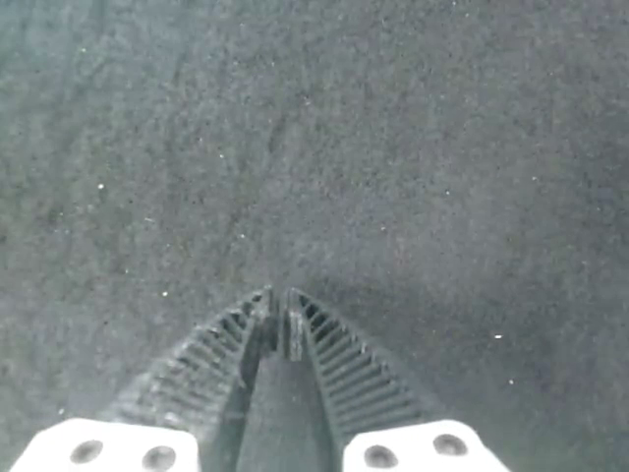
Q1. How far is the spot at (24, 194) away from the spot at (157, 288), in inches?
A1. 2.0 inches.

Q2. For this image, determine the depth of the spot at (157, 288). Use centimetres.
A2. 13.4 centimetres.

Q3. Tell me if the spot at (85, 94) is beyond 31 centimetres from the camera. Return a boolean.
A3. False

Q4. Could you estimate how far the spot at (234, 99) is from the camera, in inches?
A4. 5.4 inches.

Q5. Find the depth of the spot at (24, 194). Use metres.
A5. 0.135 metres.

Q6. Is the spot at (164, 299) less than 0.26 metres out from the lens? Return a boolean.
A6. True

